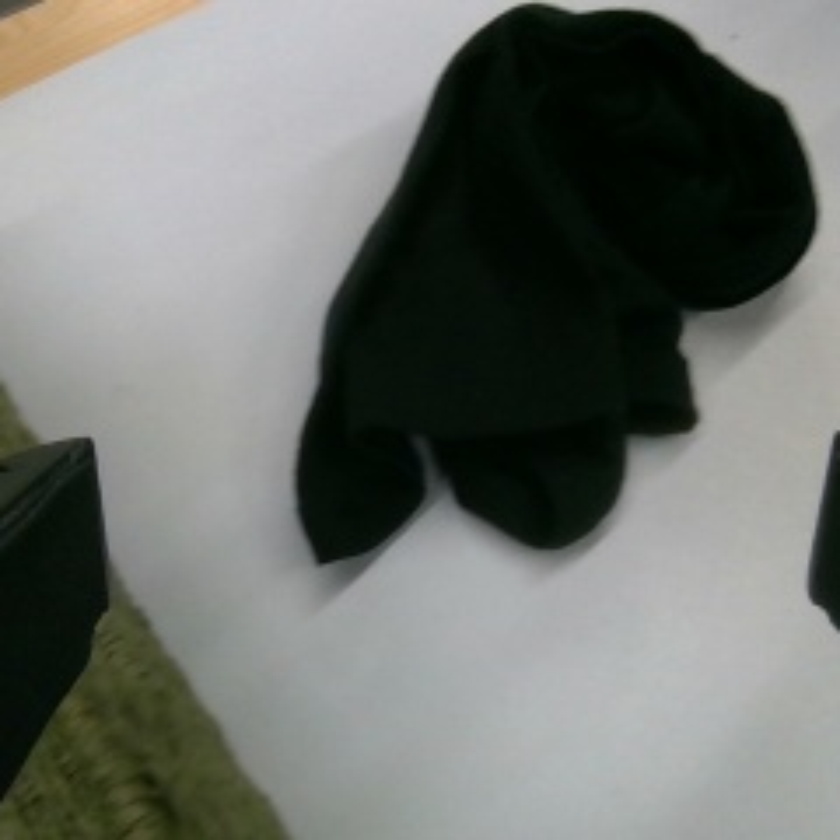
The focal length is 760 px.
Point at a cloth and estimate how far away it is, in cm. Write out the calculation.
Pixel: (547, 285)
Edge pixels: (370, 231), (691, 387)
Apparent size = √((691 - 370)² + (387 - 231)²) = 357 px
Actual size ≈ 12.2 cm
Distance from the camera = focal length × actual size / apparent size = 760 × 12.2 / 357 = 26.0 cm
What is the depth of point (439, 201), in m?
0.260
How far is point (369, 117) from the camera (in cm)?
36.0
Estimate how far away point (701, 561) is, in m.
0.248
